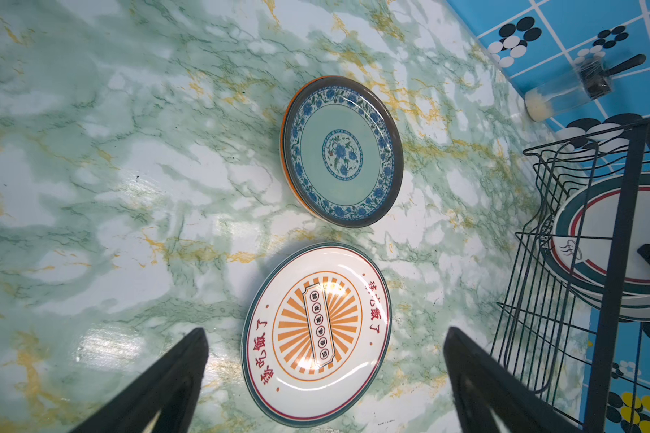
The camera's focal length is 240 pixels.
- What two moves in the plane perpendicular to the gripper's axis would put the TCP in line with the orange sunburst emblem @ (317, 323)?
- Move the gripper 0.003 m to the left and 0.153 m down.
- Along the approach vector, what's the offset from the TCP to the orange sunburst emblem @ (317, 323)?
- Close to 0.128 m.
